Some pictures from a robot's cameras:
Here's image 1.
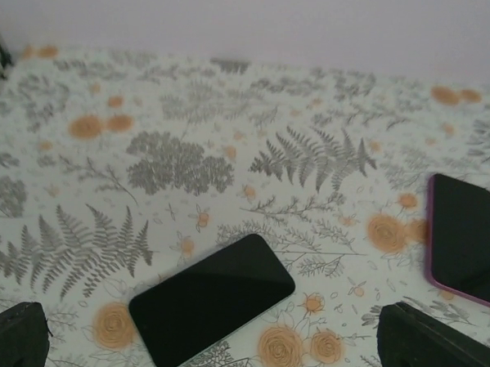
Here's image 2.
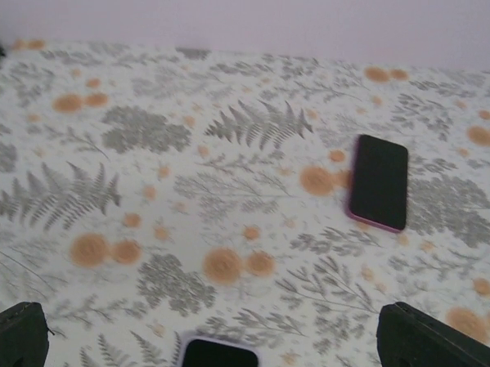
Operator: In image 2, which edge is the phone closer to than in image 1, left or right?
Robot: right
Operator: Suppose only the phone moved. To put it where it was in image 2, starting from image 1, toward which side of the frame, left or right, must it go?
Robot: right
